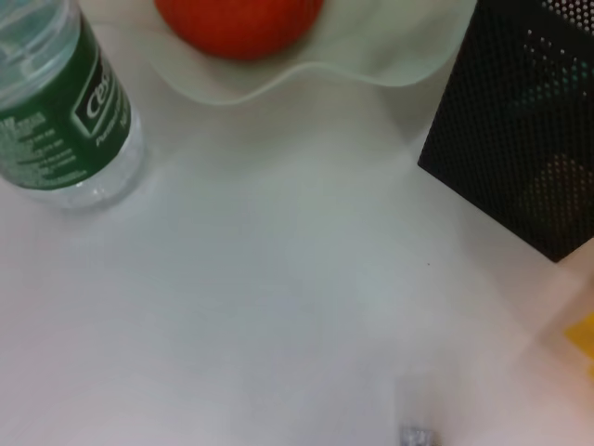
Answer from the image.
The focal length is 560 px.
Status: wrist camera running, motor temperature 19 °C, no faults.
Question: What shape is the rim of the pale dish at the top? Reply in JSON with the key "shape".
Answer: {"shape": "wavy"}

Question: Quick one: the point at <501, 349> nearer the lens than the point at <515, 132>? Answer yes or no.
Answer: No

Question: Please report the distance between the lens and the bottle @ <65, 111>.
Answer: 18.2 cm

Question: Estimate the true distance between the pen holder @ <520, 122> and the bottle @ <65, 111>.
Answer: 14.6 cm

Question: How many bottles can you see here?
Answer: There is one bottle.

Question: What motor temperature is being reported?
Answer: 19 °C

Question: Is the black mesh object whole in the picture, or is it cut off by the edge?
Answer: It is cut off by the edge of the picture.

